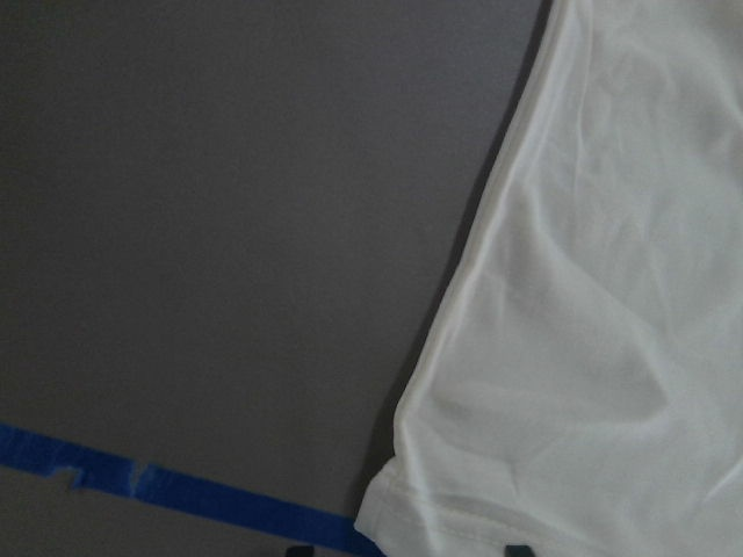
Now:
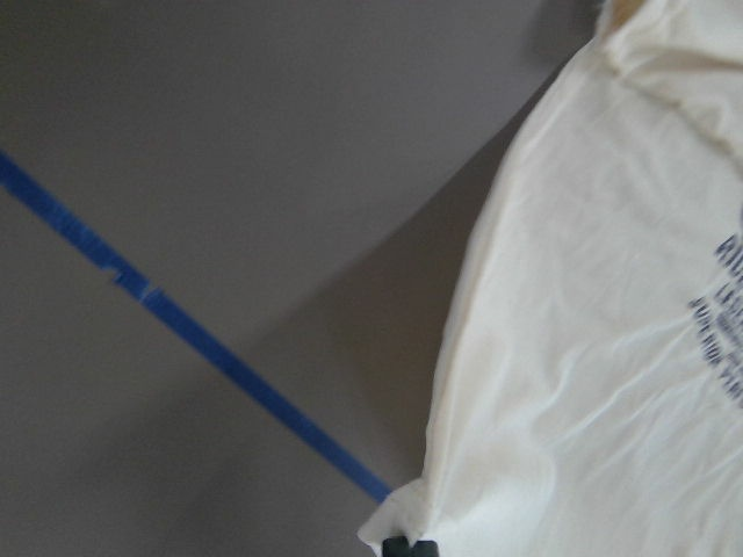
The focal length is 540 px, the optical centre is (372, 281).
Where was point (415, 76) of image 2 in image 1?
[357, 66]
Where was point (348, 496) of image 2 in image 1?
out of view
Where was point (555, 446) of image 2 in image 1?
out of view
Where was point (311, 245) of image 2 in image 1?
[308, 360]
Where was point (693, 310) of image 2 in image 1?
out of view
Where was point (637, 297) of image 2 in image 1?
out of view
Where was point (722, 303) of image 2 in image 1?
out of view
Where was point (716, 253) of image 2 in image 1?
out of view
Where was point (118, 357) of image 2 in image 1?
out of view
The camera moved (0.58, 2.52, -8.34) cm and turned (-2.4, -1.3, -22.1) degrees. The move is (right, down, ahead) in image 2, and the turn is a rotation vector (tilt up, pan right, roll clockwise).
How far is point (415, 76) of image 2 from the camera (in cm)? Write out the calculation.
Match in image 1: (357, 66)
Lens distortion: small
Without the rotation = (357, 66) rotated by (2.4, 1.3, 22.1) degrees = (457, 52)
Parallax in x = 457 - 415 = 42 px
Pixels from centre = 457 - 372 = 85 px
Depth = (focal length × move right - pixels from centre × move ahead) / parallax = (540 × 0.58 - 85 × (-8.34)) / 42 = (313.2 - (-708.9)) / 42 = 1022.1 / 42 = 24.3 cm
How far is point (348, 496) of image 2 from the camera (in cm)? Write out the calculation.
Match in image 1: out of view, so can't triangulate
Depth by eye ≈ 26.9 cm
